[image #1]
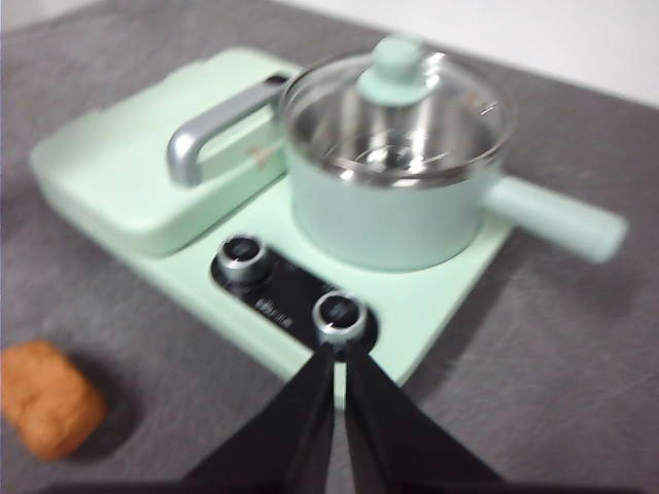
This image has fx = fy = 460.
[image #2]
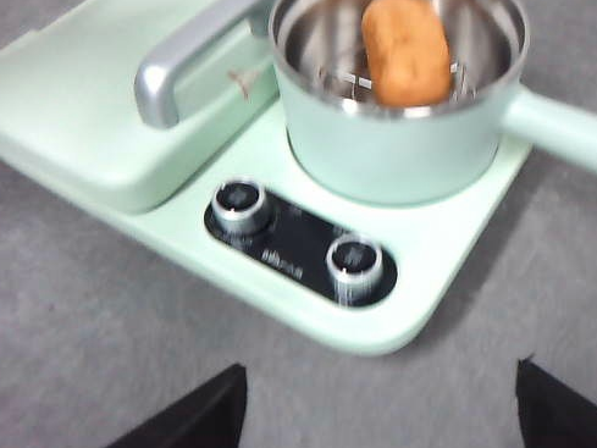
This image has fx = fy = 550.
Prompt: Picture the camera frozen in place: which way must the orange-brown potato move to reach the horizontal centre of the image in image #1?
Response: right

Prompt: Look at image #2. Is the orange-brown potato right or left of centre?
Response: right

